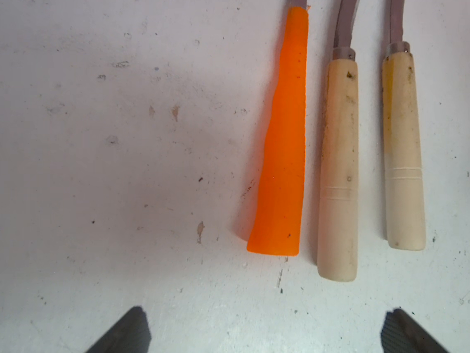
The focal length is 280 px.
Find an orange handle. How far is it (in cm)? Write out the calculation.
Pixel: (283, 146)
Opposite edges: (272, 254), (295, 7)
Size in the image = √((295 - 272)² + (254 - 7)²) = 248 px
Actual size ≈ 14.2 cm
Distance from the camera = focal length × actual size / size in the image = 280 × 14.2 / 248 = 16.0 cm
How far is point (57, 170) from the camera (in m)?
0.13
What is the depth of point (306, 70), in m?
0.19
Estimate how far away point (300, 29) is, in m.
0.17
